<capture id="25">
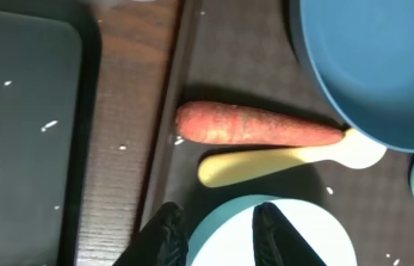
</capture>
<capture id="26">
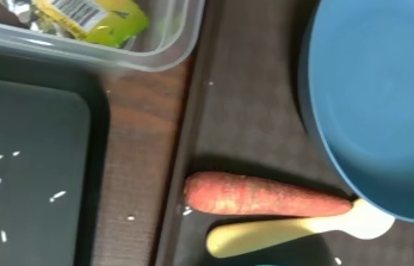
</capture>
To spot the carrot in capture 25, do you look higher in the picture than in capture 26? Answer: yes
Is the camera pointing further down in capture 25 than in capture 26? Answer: yes
